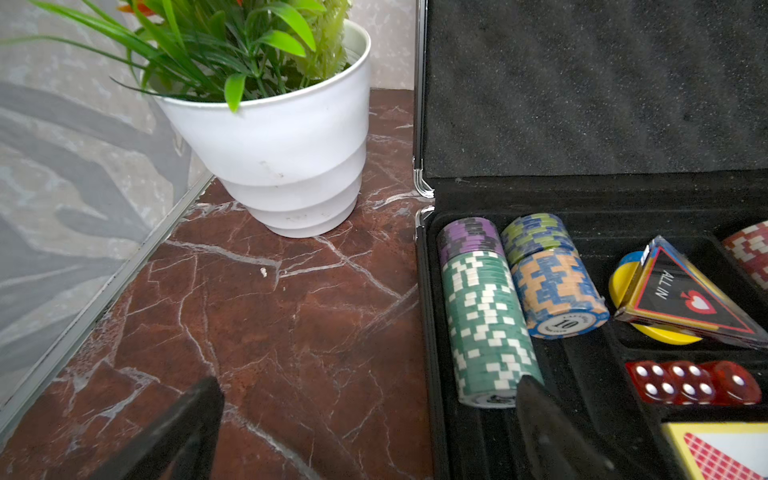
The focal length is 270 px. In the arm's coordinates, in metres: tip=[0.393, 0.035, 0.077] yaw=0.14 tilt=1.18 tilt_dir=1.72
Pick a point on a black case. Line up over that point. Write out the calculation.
Black case: at (593, 111)
Where the gripper would land: (386, 423)
Offset right in the picture ≈ 0.141 m
Offset up in the picture ≈ 0.151 m
Picture right, in the arm's axes = (cos(yaw), sin(yaw)) = (cos(0.14), sin(0.14)) = (0.990, 0.140)
Picture up, in the arm's axes = (-sin(yaw), cos(yaw)) = (-0.140, 0.990)
Move = offset right × picture right + offset up × picture up = 0.141 × (0.990, 0.140) + 0.151 × (-0.140, 0.990) = (0.118, 0.169) m
New position = tip + move = (0.393, 0.035) + (0.118, 0.169) = (0.511, 0.204) m
Distance to move = √(0.118² + 0.169²) = 0.206 m
Lined up already (within 0.02 m)? 0.206 ≥ 0.02, so no
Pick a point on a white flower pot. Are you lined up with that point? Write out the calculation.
White flower pot: at (284, 152)
Where the gripper would land: (386, 423)
Offset right in the picture ≈ -0.050 m
Offset up in the picture ≈ 0.102 m
Picture right, in the arm's axes = (cos(yaw), sin(yaw)) = (cos(0.14), sin(0.14)) = (0.990, 0.140)
Picture up, in the arm's axes = (-sin(yaw), cos(yaw)) = (-0.140, 0.990)
Move = offset right × picture right + offset up × picture up = -0.050 × (0.990, 0.140) + 0.102 × (-0.140, 0.990) = (-0.064, 0.094) m
New position = tip + move = (0.393, 0.035) + (-0.064, 0.094) = (0.329, 0.129) m
Distance to move = √((-0.064)² + 0.094²) = 0.114 m
Lined up (within 0.02 m)? 0.114 ≥ 0.02, so no
